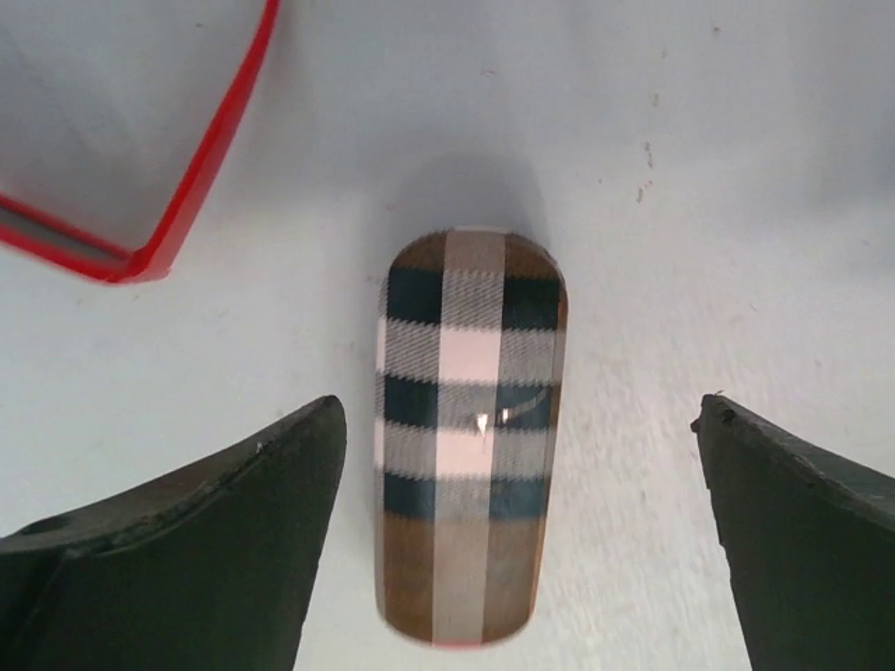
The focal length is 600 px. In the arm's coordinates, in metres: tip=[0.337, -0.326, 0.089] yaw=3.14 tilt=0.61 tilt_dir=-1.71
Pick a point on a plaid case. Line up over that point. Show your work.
Plaid case: at (473, 294)
Going straight down, the gripper lands at: (510, 361)
Error right in the picture ≈ -0.011 m
Error up in the picture ≈ 0.022 m
Picture right, in the arm's axes = (cos(yaw), sin(yaw)) = (cos(3.14), sin(3.14)) = (-1.000, 0.002)
Picture up, in the arm's axes = (-sin(yaw), cos(yaw)) = (-0.002, -1.000)
Move = error right * picture right + error up * picture up = -0.011 * (-1.000, 0.002) + 0.022 * (-0.002, -1.000) = (0.011, -0.022) m
Goal = tip + move = (0.337, -0.326) + (0.011, -0.022) = (0.348, -0.348) m
Distance to move = sqrt(0.011^2 + (-0.022)^2) = 0.025 m
Already lined up (within 0.02 m)? 0.025 >= 0.02, so no
